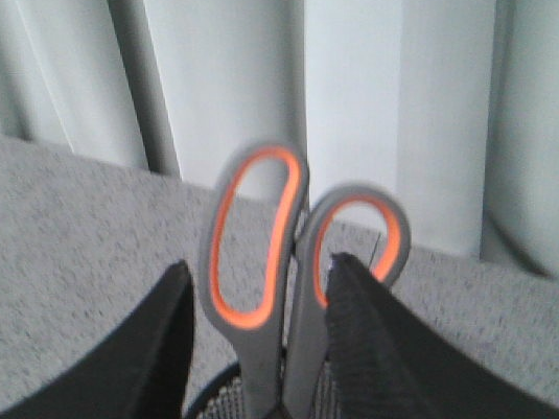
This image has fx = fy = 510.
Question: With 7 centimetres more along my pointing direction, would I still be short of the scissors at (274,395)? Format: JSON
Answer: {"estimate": false}

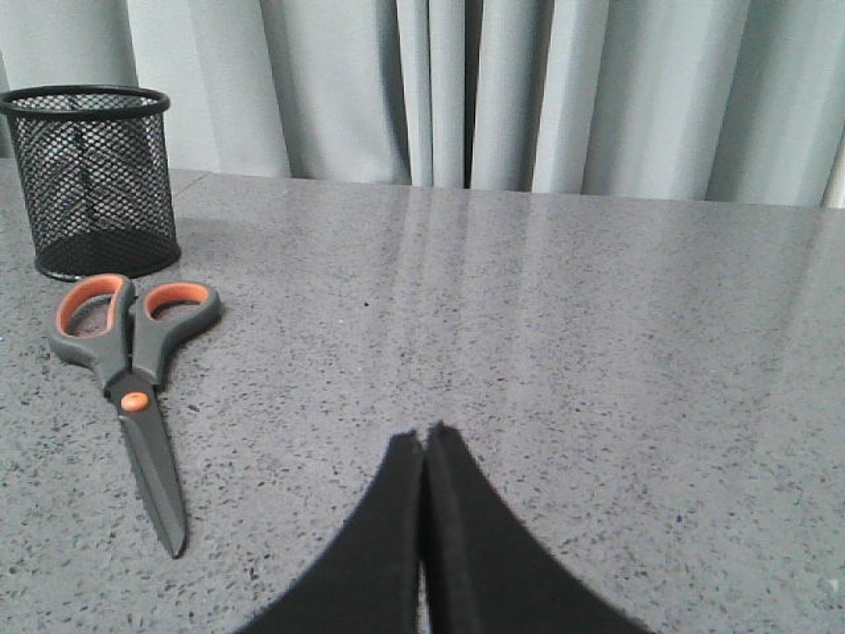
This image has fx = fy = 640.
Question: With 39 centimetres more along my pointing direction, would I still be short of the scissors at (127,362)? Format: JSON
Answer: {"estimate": false}

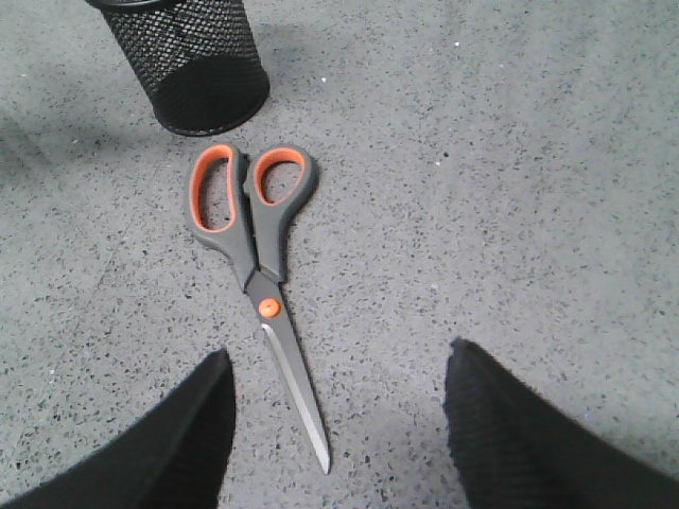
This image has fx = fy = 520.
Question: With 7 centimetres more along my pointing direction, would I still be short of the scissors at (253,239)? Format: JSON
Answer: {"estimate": true}

